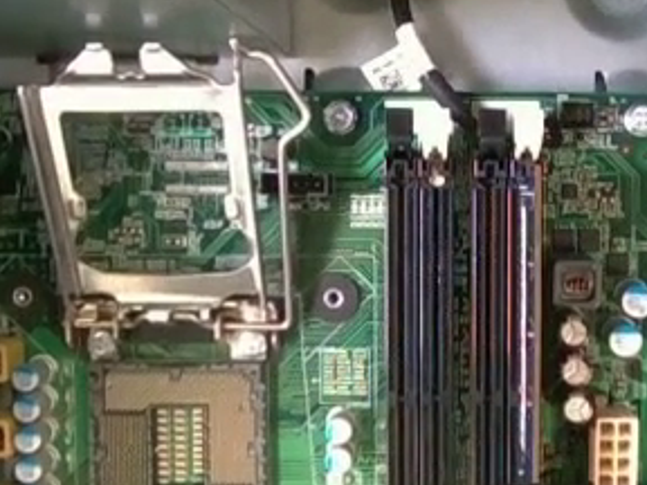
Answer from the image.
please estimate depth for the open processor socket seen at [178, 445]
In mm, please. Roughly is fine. about 225 mm
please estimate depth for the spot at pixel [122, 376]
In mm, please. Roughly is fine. about 223 mm
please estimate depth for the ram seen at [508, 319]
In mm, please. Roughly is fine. about 205 mm
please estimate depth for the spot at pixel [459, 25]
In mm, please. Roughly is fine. about 218 mm
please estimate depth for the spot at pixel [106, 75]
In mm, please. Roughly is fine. about 196 mm
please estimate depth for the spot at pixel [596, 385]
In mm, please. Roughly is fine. about 208 mm
